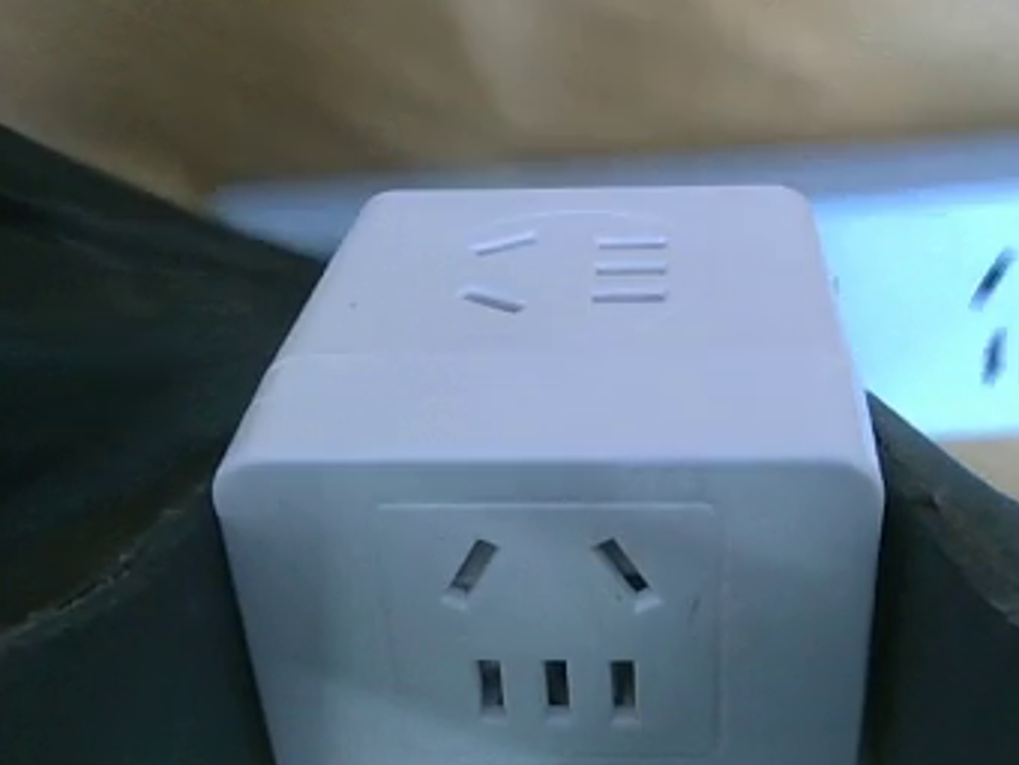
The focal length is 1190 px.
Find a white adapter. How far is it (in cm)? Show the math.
Position in the image: (546, 493)
Endpoints: (229, 547), (876, 547)
Span in pixels = 876 − 229 = 647 px
True span ≈ 5.7 cm
Depth = focal length × true span ÷ span in pixels = 1190 × 5.7 ÷ 647 = 10.5 cm
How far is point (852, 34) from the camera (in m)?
0.20
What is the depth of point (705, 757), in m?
0.11
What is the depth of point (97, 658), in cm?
8.2
